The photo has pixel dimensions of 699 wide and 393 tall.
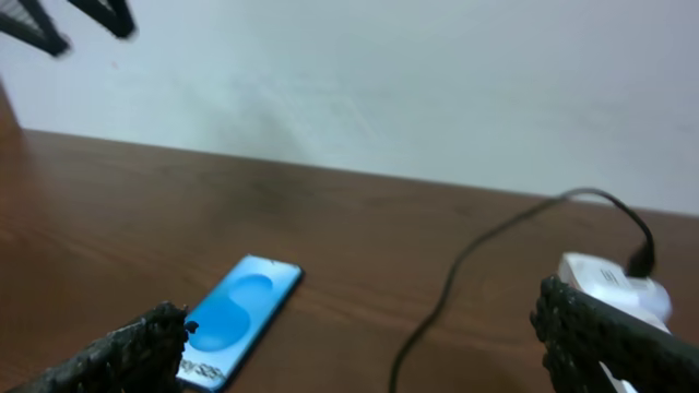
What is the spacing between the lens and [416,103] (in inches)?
22.69

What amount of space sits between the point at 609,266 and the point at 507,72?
1.037ft

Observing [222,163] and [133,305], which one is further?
[222,163]

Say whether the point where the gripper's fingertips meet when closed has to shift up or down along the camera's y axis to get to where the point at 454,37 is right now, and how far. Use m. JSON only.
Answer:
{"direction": "up", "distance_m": 0.267}

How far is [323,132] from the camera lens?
64.2 cm

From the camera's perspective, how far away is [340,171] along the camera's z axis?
2.176 ft

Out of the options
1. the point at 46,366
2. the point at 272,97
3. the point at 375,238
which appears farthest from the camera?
the point at 272,97

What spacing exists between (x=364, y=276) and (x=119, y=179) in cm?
48.0

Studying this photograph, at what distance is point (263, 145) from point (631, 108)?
59.8 centimetres

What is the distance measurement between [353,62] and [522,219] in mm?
358

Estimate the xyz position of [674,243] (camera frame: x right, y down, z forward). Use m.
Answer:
(0.441, 0.066, 0.472)

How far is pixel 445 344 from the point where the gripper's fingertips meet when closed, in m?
0.258

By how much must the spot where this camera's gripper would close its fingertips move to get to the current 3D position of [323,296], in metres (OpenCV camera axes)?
(-0.023, 0.070, 0.271)

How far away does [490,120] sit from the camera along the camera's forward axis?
1.826 feet

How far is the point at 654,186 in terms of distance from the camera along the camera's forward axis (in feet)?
1.745

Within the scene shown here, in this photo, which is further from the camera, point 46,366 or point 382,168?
point 382,168

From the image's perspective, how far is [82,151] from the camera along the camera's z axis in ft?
2.382

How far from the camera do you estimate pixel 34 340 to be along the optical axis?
30.9 cm

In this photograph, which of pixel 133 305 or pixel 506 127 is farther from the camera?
pixel 506 127

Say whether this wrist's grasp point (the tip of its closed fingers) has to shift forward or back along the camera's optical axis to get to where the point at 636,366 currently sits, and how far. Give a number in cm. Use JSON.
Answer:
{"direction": "back", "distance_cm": 3.2}

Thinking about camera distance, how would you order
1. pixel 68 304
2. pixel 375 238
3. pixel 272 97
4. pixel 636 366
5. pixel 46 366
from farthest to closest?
1. pixel 272 97
2. pixel 375 238
3. pixel 68 304
4. pixel 46 366
5. pixel 636 366

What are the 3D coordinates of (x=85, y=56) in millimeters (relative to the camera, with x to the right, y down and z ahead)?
(-534, -285, 720)

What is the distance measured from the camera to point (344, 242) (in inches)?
17.92

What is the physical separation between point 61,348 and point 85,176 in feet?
1.359

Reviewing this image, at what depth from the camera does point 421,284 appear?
0.387 meters

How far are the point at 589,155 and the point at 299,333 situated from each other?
503 millimetres

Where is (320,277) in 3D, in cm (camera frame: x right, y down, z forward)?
(-2.8, 9.2, 39.2)
